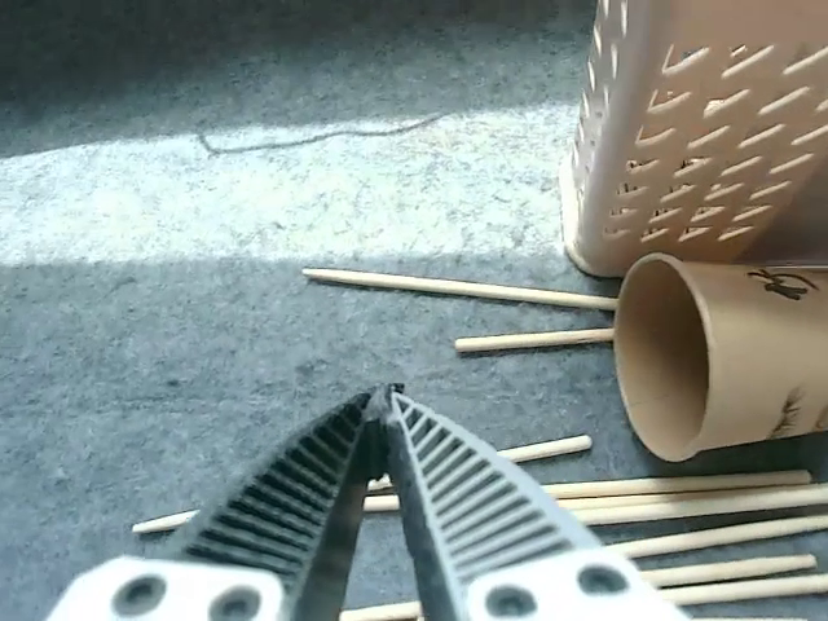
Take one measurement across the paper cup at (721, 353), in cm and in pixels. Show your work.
Actual size ≈ 5.9 cm
Edges: (721, 265), (721, 446)
Apparent size = 446 - 265 = 181 px
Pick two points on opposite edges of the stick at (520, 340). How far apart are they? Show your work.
Actual size ≈ 6.7 cm
Edges: (455, 346), (613, 334)
Apparent size = √((613 - 455)² + (346 - 334)²) = 158 px
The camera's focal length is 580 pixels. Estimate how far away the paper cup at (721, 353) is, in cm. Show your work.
Depth = focal length · actual size / apparent size = 580 · 5.9 / 181 = 18.9 cm
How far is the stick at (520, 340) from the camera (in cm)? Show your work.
Depth = focal length · actual size / apparent size = 580 · 6.7 / 158 = 24.6 cm
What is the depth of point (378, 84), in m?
0.33
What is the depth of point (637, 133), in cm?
18.3
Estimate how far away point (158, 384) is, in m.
0.27
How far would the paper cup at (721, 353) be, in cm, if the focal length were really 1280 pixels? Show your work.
Depth = focal length · actual size / apparent size = 1280 · 5.9 / 181 = 41.7 cm
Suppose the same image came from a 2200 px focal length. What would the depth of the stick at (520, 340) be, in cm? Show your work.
Depth = focal length · actual size / apparent size = 2200 · 6.7 / 158 = 93.3 cm
